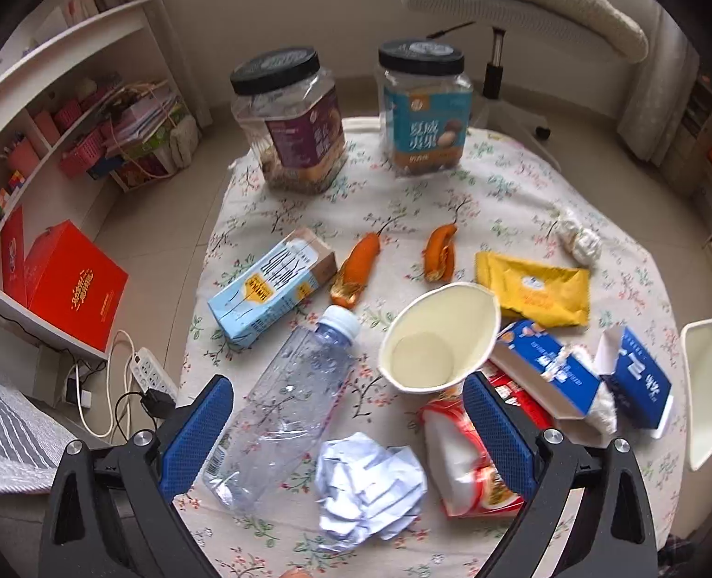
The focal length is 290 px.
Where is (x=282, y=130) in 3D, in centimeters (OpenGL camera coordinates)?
(-7.2, 15.9, -24.8)

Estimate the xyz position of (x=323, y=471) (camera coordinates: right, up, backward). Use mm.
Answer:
(-19, -111, -148)

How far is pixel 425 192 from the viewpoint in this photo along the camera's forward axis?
1.028 ft

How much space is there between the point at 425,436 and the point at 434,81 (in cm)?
32.0

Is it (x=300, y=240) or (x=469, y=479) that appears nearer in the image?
(x=469, y=479)

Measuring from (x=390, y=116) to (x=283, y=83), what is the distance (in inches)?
4.81

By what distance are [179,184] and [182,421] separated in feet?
3.467

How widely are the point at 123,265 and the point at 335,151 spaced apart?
0.813 m

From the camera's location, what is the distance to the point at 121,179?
33.23 inches

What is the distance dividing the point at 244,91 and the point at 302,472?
0.346 m

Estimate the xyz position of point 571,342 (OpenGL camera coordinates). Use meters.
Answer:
(0.212, -0.050, -0.218)

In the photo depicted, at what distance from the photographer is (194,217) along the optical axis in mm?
739

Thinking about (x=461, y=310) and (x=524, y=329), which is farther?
(x=524, y=329)

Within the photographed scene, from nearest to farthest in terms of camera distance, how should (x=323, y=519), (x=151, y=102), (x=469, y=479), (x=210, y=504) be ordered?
(x=323, y=519), (x=469, y=479), (x=210, y=504), (x=151, y=102)

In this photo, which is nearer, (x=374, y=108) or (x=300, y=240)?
(x=300, y=240)

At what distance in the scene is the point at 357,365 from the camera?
234 millimetres

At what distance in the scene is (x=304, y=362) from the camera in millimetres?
239

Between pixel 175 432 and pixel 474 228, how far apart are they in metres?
0.306

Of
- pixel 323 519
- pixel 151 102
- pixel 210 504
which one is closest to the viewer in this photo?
pixel 323 519

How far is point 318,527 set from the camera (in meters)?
0.167

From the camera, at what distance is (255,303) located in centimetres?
23.6

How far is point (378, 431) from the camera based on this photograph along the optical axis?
0.205 metres

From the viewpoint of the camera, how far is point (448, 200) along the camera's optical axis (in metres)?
0.305
